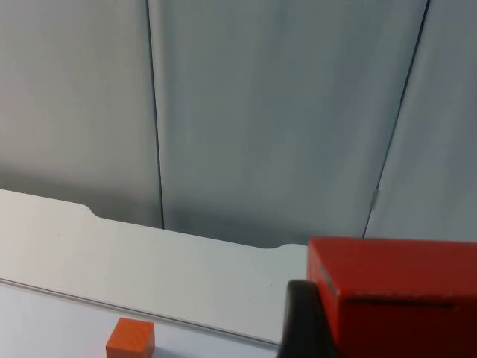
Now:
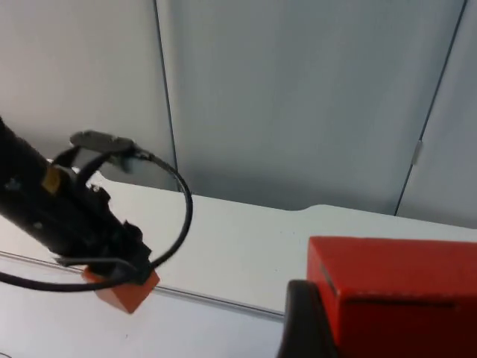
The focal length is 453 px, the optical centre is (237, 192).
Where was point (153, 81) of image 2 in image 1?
[145, 130]
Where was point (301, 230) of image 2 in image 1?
[273, 266]
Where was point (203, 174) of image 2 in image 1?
[186, 214]
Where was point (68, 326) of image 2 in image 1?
[58, 346]
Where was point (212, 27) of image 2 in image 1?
[200, 86]
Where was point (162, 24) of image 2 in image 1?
[156, 82]
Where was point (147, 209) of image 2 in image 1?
[133, 243]
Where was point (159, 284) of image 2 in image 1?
[144, 311]
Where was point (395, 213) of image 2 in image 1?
hidden
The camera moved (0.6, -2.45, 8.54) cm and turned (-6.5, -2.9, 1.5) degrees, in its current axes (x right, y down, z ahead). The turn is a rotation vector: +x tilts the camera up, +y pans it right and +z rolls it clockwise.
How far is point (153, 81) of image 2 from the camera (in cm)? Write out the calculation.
Same point in image 1: (145, 130)
Lens distortion: small
With the camera's turn undone = (145, 130) rotated by (6.5, 2.9, -1.5) degrees = (165, 80)
Shift in x = 165 - 153 = 12 px
Pixels from centre = 165 - 237 = -72 px
Depth = (focal length × move right - pixels from centre × move ahead) / shift = (453 × 0.6 - (-72) × 8.54) / 12 = (271.8 - (-614.88)) / 12 = 886.68 / 12 = 73.9 cm
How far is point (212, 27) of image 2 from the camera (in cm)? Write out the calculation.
Same point in image 1: (200, 86)
Lens distortion: small
With the camera's turn undone = (200, 86) rotated by (6.5, 2.9, -1.5) degrees = (219, 31)
Shift in x = 219 - 212 = 7 px, too small to triangulate
Depth by eye ≈ 64.8 cm
